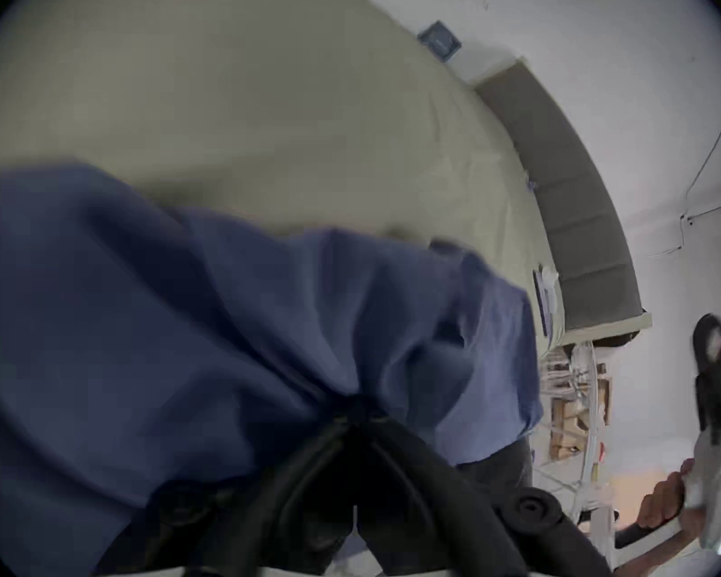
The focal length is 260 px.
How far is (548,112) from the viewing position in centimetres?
63.3

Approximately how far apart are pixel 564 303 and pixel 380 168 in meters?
0.780

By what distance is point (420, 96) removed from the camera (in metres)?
0.294

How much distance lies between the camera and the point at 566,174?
0.613m

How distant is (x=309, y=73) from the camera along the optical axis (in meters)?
0.153

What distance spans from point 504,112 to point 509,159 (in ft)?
1.324

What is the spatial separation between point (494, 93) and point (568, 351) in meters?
1.822

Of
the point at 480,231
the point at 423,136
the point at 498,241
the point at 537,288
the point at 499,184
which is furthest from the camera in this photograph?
the point at 537,288

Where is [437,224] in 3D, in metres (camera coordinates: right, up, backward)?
(0.069, 0.058, -0.218)

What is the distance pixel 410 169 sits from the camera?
0.677 ft

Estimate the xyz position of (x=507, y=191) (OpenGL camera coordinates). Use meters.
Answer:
(0.317, 0.211, -0.469)

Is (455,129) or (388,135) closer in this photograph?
(388,135)

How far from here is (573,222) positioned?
609mm

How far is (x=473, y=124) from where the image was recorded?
0.464 metres

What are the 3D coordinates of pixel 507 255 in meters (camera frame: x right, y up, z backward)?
(0.234, 0.053, -0.361)

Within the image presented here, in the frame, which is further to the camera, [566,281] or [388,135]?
[566,281]

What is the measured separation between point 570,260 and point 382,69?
75.9 cm

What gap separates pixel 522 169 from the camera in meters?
0.700

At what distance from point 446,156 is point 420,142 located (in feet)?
0.193

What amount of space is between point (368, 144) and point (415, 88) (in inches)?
8.87

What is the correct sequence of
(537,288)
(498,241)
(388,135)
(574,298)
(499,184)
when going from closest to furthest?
(388,135), (498,241), (499,184), (537,288), (574,298)

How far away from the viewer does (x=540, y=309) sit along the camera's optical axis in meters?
0.501

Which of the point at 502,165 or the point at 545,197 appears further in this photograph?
the point at 545,197
